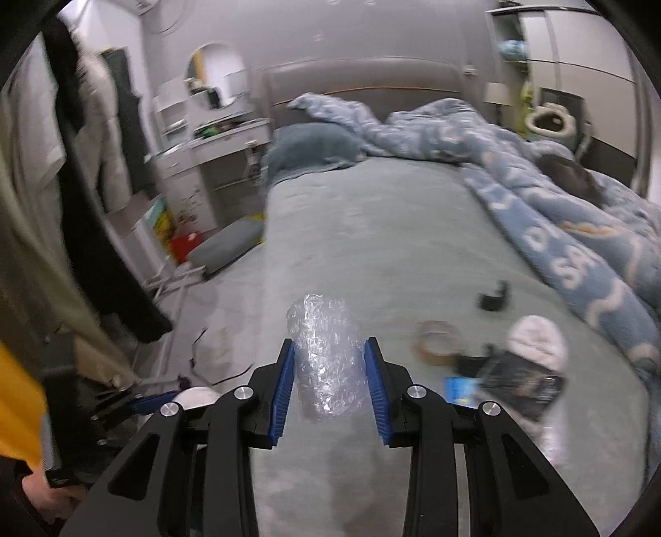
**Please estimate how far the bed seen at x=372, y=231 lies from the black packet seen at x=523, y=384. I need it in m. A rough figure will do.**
0.35 m

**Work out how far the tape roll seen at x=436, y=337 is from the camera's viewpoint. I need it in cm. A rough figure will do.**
23 cm

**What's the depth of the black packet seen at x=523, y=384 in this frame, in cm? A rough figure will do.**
14 cm

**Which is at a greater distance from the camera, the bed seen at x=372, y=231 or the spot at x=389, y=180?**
The spot at x=389, y=180

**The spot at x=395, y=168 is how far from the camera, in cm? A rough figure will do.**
77 cm

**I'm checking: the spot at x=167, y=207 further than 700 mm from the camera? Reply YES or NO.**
YES

